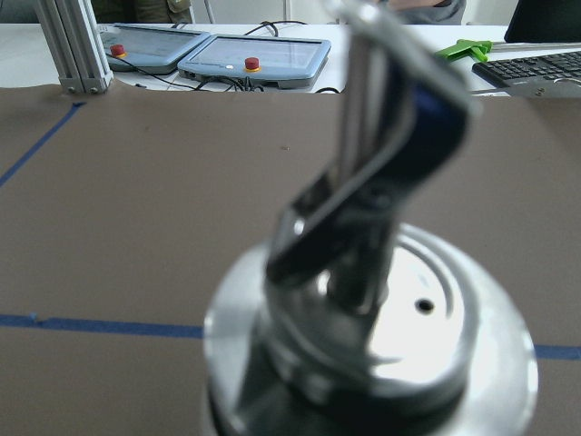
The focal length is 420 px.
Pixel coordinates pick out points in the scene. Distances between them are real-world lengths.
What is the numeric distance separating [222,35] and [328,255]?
1.027 metres

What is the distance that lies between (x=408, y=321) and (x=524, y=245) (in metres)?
0.285

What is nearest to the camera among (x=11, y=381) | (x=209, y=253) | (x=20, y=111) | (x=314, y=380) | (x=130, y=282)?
(x=314, y=380)

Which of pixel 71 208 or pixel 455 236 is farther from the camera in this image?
pixel 71 208

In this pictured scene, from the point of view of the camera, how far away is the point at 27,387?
0.870 feet

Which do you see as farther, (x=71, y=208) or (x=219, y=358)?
(x=71, y=208)

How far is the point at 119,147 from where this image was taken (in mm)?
490

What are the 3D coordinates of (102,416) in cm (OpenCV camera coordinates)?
(-11.3, 12.0, 25.1)

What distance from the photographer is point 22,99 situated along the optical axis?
0.593 m

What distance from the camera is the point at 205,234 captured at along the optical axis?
1.225ft

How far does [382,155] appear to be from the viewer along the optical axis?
3.88 inches

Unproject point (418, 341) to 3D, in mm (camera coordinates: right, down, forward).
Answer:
(37, 36, 122)

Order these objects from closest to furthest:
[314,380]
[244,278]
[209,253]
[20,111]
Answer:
[314,380], [244,278], [209,253], [20,111]

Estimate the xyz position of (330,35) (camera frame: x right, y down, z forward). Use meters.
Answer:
(0.100, -0.458, 1.064)

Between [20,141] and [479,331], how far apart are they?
549mm

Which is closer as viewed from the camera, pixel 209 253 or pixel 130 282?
pixel 130 282

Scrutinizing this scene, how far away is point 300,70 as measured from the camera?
84.5 cm

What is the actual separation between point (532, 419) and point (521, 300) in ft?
0.305

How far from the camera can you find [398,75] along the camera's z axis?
90 mm

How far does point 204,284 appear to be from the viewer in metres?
0.329

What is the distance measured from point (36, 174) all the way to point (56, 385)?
0.880ft

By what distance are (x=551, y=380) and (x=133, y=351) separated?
0.273 meters

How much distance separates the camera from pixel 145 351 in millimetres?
285
